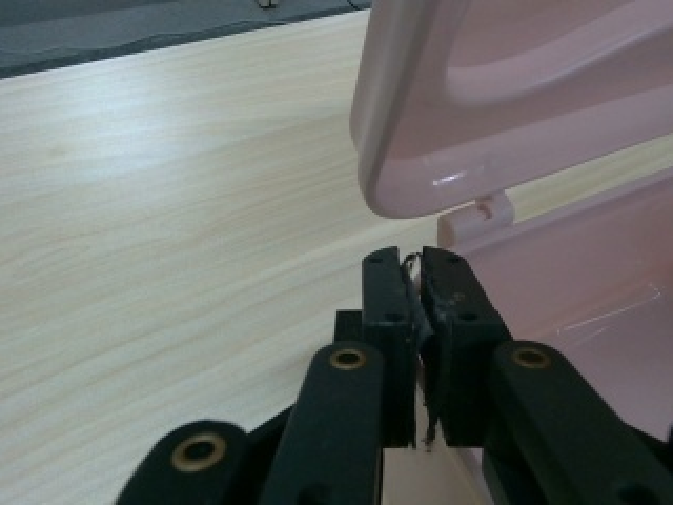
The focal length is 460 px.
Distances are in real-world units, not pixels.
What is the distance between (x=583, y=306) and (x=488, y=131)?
0.585ft

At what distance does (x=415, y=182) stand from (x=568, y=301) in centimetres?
16.8

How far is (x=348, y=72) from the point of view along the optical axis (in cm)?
36.0

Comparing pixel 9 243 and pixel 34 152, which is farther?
pixel 34 152

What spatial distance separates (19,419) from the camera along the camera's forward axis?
209mm

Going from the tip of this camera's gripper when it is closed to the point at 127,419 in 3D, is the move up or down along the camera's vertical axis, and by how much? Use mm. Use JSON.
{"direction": "down", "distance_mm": 67}

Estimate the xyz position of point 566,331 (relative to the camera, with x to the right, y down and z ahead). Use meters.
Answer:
(0.123, 0.042, 0.234)

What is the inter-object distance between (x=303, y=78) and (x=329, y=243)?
154 millimetres

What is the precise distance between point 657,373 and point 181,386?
0.785ft

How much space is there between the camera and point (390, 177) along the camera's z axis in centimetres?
9.1

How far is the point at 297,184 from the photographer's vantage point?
29.3 centimetres

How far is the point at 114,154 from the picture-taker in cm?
29.7

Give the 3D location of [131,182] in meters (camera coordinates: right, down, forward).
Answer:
(-0.123, -0.043, 0.286)

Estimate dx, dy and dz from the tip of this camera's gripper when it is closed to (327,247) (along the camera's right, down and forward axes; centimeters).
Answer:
(-2.4, -1.1, 15.5)

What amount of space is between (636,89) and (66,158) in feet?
0.996

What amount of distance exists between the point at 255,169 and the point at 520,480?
0.260 m

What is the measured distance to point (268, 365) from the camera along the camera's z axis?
0.227 metres

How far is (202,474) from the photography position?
5.3 centimetres

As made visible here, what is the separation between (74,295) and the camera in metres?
0.243

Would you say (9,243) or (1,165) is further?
(1,165)

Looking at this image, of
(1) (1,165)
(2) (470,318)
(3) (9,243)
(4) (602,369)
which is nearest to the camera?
(2) (470,318)

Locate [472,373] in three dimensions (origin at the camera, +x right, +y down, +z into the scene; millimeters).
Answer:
(23, 20, 74)

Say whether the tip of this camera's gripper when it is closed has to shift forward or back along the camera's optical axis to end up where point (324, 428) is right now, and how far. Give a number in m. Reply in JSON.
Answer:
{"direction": "back", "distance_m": 0.056}

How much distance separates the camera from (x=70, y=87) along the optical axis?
1.082 ft

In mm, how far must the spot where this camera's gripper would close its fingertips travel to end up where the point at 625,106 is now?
73

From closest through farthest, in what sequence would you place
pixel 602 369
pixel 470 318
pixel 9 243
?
1. pixel 470 318
2. pixel 602 369
3. pixel 9 243

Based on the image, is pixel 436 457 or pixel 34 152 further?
pixel 34 152
